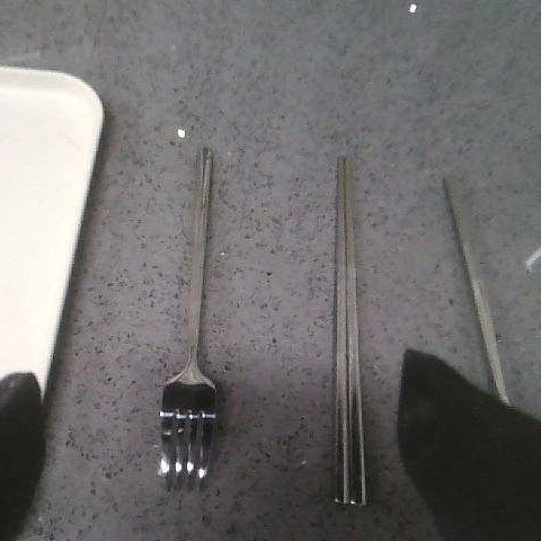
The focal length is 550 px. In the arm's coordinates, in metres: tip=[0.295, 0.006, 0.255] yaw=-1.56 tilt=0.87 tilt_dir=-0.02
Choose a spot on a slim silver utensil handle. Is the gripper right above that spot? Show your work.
Slim silver utensil handle: at (349, 489)
Spot straight below the gripper: (217, 493)
Error right in the picture ≈ 0.058 m
Error up in the picture ≈ 0.001 m
Picture right, in the arm's axes = (cos(yaw), sin(yaw)) = (cos(-1.56), sin(-1.56)) = (0.011, -1.000)
Picture up, in the arm's axes = (-sin(yaw), cos(yaw)) = (1.000, 0.011)
Move = error right * picture right + error up * picture up = 0.058 * (0.011, -1.000) + 0.001 * (1.000, 0.011) = (0.002, -0.058) m
Target = tip + move = (0.295, 0.006) + (0.002, -0.058) = (0.297, -0.052) m
Length of the move = sqrt(0.002^2 + (-0.058)^2) = 0.058 m
Lined up (within 0.02 m)? 0.058 >= 0.02, so no
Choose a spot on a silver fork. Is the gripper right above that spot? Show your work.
Silver fork: at (187, 414)
Spot straight below the gripper: (217, 493)
Error right in the picture ≈ -0.013 m
Error up in the picture ≈ 0.031 m
Picture right, in the arm's axes = (cos(yaw), sin(yaw)) = (cos(-1.56), sin(-1.56)) = (0.011, -1.000)
Picture up, in the arm's axes = (-sin(yaw), cos(yaw)) = (1.000, 0.011)
Move = error right * picture right + error up * picture up = -0.013 * (0.011, -1.000) + 0.031 * (1.000, 0.011) = (0.031, 0.013) m
Target = tip + move = (0.295, 0.006) + (0.031, 0.013) = (0.326, 0.019) m
Length of the move = sqrt(0.031^2 + 0.013^2) = 0.034 m
Lined up (within 0.02 m)? 0.034 >= 0.02, so no
